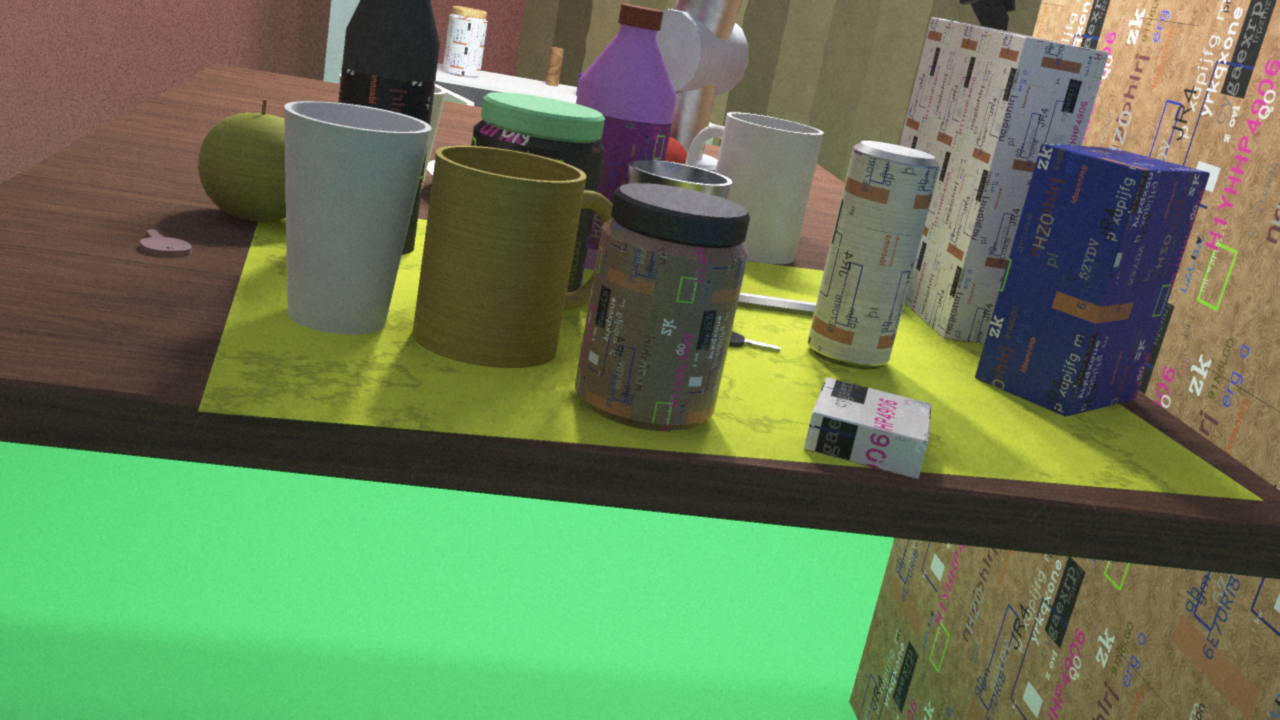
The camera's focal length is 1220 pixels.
Query: How far is the mug at x=500, y=256 to the driver bit at x=776, y=304?
Result: 28.3 centimetres
Query: Say the depth of the box at x=870, y=428.
Result: 59.9 centimetres
Query: How long does the jar at x=662, y=306 measure from end to end?
Result: 11.9 centimetres
